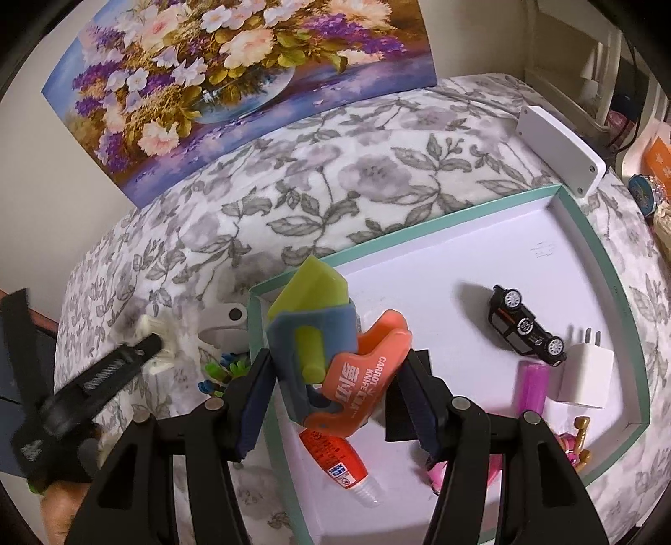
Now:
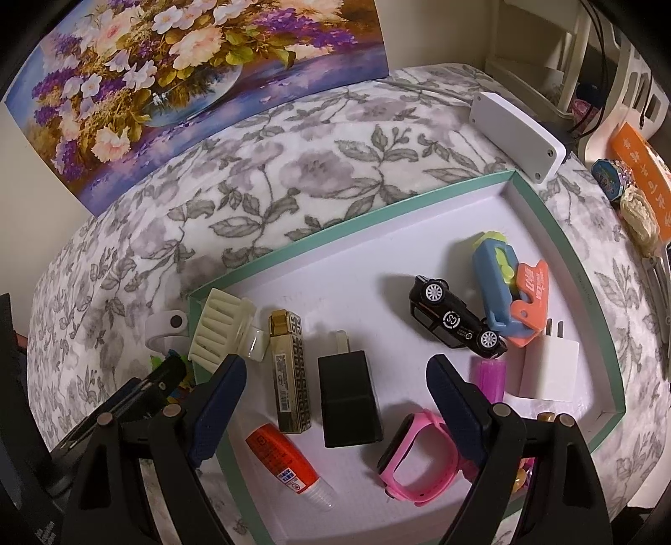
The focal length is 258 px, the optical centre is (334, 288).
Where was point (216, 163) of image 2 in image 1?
[270, 162]
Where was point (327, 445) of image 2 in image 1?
[388, 439]
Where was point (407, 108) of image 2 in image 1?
[458, 119]
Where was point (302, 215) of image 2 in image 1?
[362, 218]
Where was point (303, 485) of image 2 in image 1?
[353, 480]
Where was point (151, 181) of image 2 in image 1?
[200, 177]
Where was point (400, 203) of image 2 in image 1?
[459, 212]
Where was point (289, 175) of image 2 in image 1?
[348, 178]
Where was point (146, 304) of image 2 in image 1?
[197, 296]
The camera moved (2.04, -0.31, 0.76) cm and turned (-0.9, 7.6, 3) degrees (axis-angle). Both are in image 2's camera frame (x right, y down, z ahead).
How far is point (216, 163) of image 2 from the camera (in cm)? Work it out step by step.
Match in image 1: (270, 162)
Lens distortion: too large to triangulate
Depth by eye ≈ 27.1 cm
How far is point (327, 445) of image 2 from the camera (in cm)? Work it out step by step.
Match in image 1: (388, 439)
Lens distortion: too large to triangulate
Depth by eye ≈ 11.5 cm
